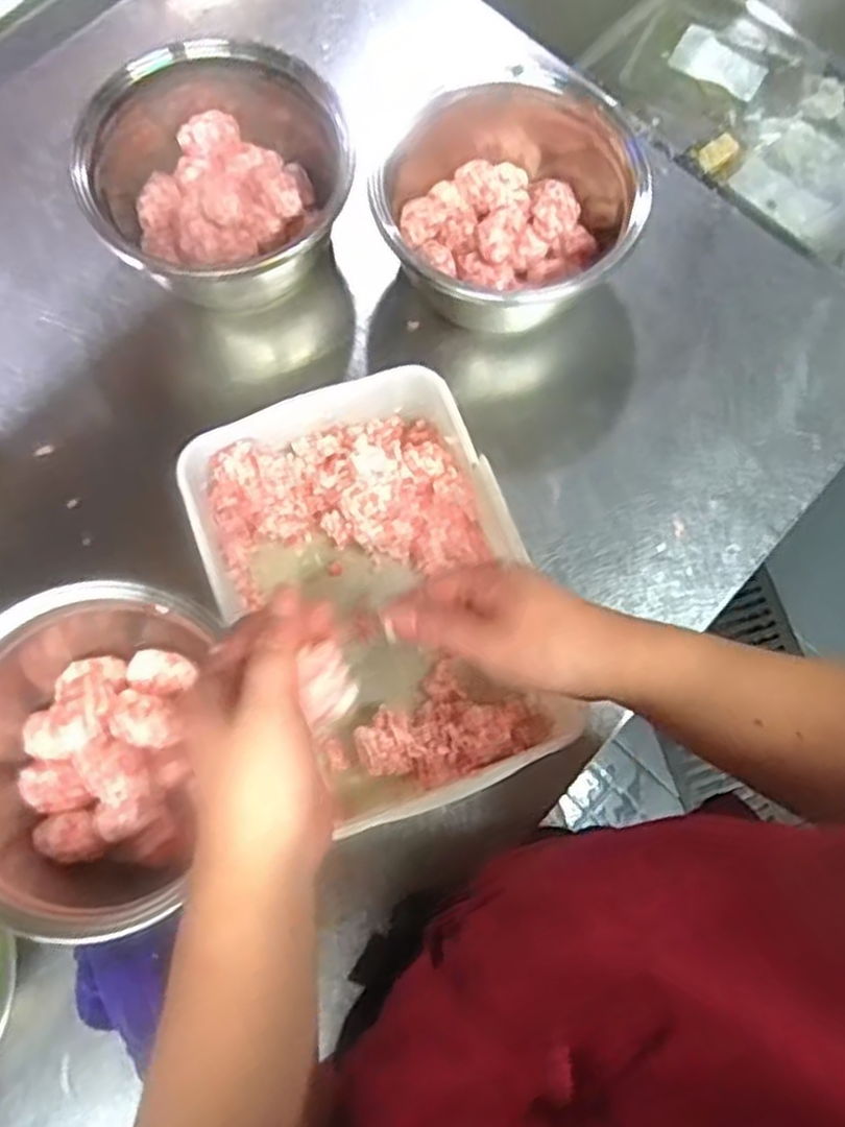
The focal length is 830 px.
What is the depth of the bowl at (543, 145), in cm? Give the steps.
Endpoints: (405, 273), (618, 105)
Real span ≈ 22.4 cm
Span in pixels = √((618 − 405)² + (273 − 105)²) = 271 px
Distance from the camera = focal length × real span / span in pixels = 830 × 22.4 / 271 = 68.6 cm
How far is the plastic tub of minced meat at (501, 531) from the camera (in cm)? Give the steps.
Endpoints: (297, 395), (460, 802)
Real span ≈ 31.8 cm
Span in pixels = √((460 − 297)² + (802 − 395)²) = 438 px
Distance from the camera = focal length × real span / span in pixels = 830 × 31.8 / 438 = 60.3 cm
